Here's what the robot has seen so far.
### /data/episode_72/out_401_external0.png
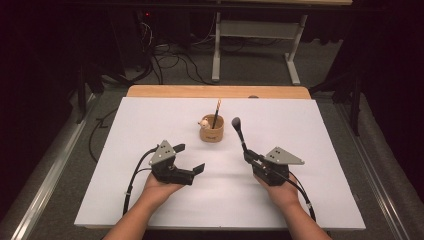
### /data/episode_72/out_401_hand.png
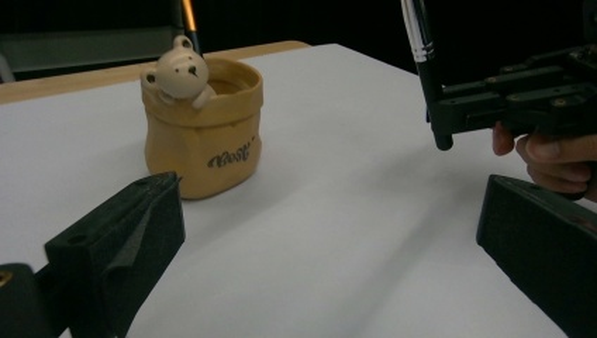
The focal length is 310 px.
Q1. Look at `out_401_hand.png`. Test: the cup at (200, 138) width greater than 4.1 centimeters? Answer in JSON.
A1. {"value": true}

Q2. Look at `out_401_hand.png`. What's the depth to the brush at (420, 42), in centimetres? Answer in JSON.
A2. {"value_cm": 18.2}

